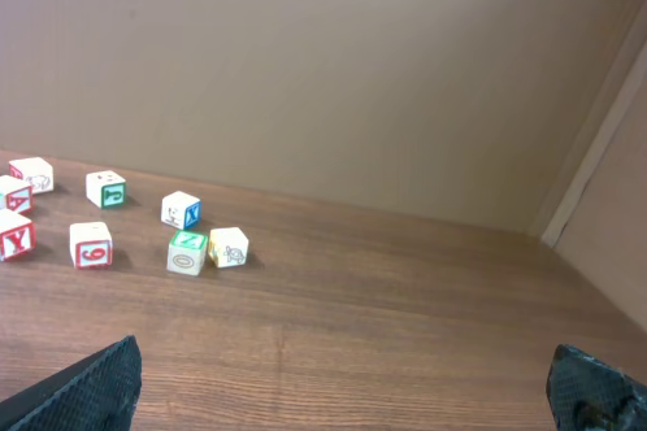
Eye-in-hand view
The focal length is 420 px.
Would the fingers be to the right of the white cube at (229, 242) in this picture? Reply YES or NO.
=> YES
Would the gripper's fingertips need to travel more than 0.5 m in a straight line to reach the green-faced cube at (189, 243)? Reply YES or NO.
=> NO
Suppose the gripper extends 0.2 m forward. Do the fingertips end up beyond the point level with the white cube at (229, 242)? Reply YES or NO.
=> NO
